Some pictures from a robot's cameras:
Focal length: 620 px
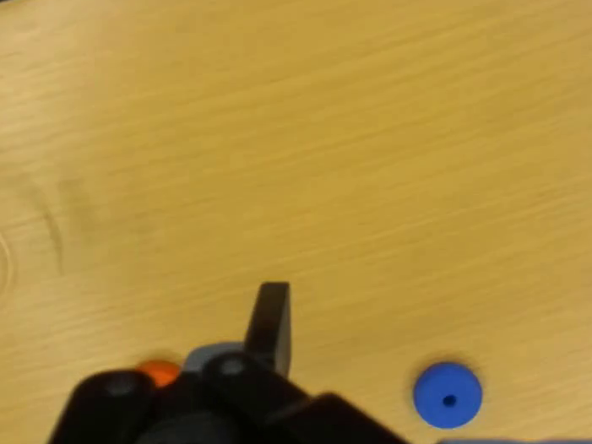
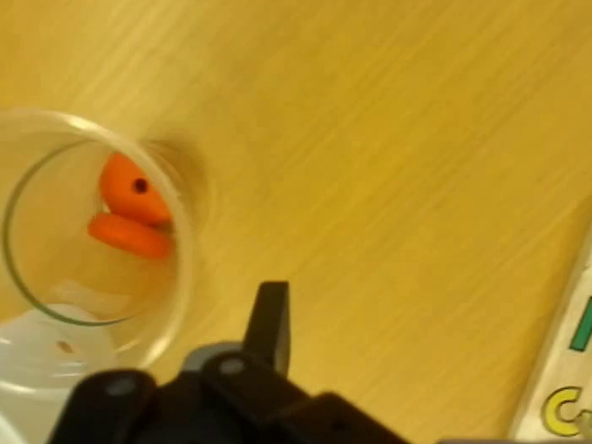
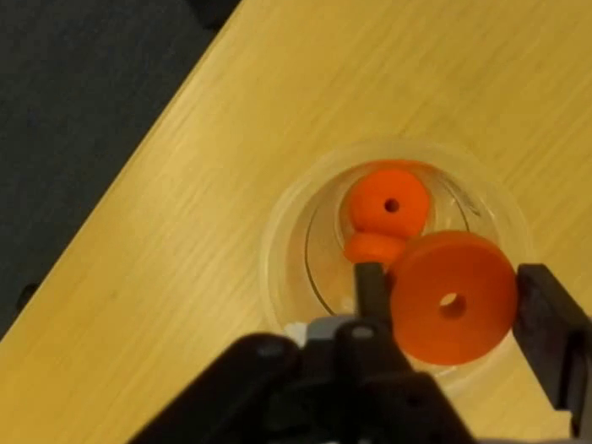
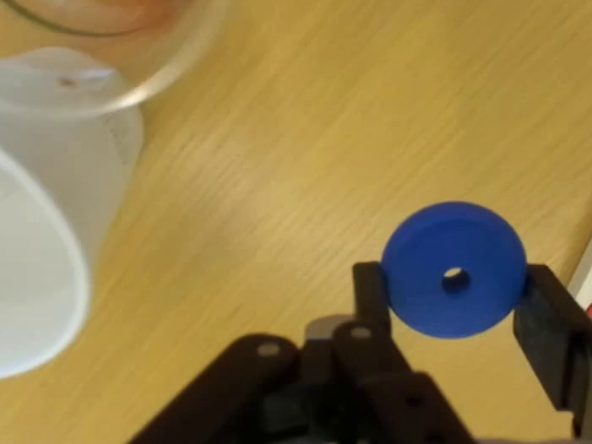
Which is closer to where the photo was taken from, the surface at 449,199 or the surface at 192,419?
the surface at 192,419
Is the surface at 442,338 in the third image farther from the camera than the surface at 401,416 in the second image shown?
no
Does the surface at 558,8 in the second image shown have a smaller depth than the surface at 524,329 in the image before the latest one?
no
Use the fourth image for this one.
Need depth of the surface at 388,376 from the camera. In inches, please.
4in
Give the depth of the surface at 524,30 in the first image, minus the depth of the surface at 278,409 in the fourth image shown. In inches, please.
7in
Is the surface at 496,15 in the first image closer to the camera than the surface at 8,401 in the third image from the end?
no
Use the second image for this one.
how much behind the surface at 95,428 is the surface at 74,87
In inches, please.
8in
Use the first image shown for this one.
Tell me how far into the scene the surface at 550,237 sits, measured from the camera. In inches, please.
13in
